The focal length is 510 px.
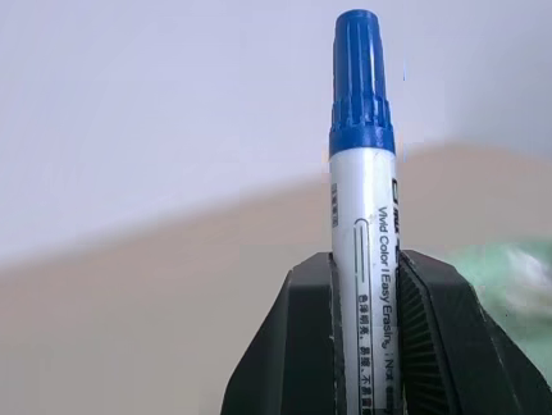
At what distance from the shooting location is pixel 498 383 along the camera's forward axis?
0.192 feet

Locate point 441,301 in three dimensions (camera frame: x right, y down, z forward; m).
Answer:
(0.024, 0.014, 0.070)

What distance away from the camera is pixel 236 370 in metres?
0.067

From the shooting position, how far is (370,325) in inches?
3.32

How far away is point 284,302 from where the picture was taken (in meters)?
0.075

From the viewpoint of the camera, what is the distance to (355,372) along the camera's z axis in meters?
0.082

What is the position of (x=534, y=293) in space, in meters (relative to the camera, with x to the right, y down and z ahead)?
(0.200, 0.067, 0.371)

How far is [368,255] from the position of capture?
8.9 centimetres

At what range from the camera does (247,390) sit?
6.3 centimetres

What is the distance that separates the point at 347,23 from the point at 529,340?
0.977 feet

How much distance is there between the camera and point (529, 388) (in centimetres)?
5.9

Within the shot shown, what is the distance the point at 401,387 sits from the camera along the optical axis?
3.23 inches

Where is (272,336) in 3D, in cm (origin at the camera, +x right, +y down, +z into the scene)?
(0.0, 1.8, 7.0)

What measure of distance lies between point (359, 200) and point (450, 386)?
42 millimetres
